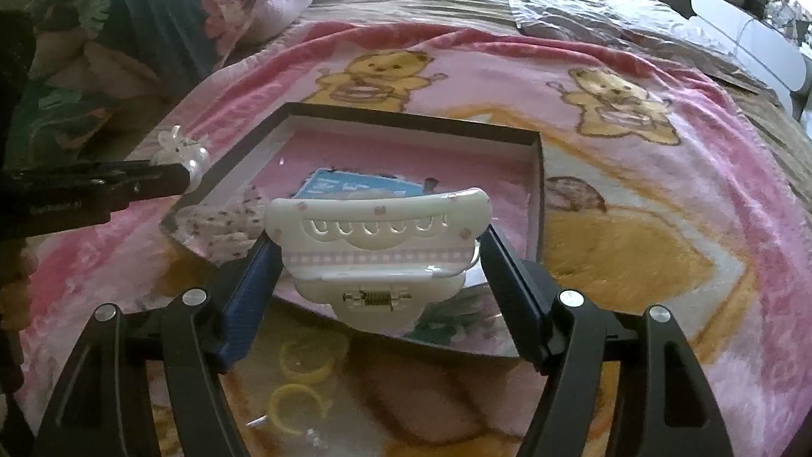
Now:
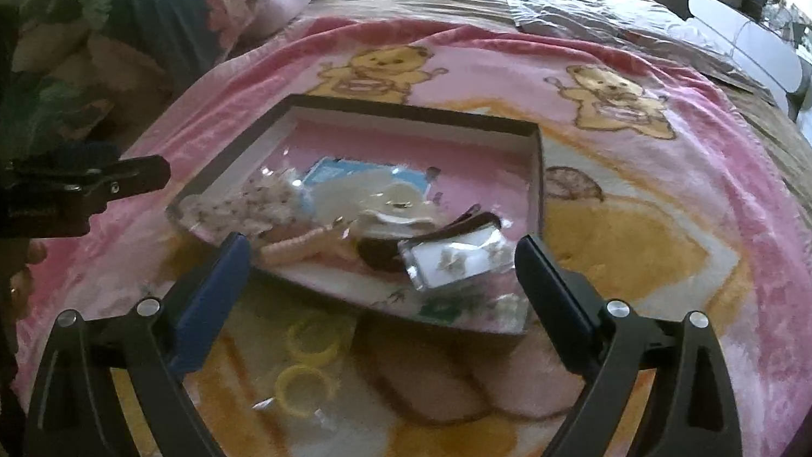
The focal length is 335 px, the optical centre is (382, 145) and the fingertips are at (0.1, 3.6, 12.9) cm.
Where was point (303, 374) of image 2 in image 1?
[295, 392]
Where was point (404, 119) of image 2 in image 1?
[401, 128]
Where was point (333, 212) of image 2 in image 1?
[328, 225]
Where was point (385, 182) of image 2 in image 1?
[381, 194]
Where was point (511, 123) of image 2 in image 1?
[512, 132]
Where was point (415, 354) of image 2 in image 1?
[409, 375]
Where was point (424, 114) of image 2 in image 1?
[423, 122]
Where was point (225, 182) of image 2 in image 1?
[222, 193]
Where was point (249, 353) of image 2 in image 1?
[243, 370]
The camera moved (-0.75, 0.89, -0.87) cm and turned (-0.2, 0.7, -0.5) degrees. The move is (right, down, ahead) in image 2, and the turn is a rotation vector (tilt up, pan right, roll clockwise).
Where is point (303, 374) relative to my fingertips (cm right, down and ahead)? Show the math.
Same point in image 1: (295, 392)
Lens distortion: too large to triangulate
Depth ≈ 17.2 cm
Right of the camera ≈ -5.0 cm
Down from the camera ≈ 14.5 cm
From the fingertips = (right, down, depth) - fingertips = (-5.0, 14.5, 17.2) - (0.1, 3.6, 12.9) = (-5.1, 10.9, 4.3) cm
Between the fingers? no
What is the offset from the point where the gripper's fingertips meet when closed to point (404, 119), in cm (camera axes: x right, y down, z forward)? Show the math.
Same point in image 1: (401, 128)
Lens distortion: small
Without the rotation = (401, 128) rotated by (0.2, -0.7, 0.5) degrees = (397, 127)
Shift in y = 127 - 119 = 8 px, too small to triangulate
Depth ≈ 37.2 cm
Right of the camera = (x - centre x) × depth / focal length = (404 - 382) × 37.2 / 335 = 2.4 cm
Down from the camera = (y - centre y) × depth / focal length = (119 - 145) × 37.2 / 335 = -2.9 cm
From the fingertips = (right, down, depth) - fingertips = (2.4, -2.9, 37.2) - (0.1, 3.6, 12.9) = (2.3, -6.5, 24.3) cm
Between the fingers? no
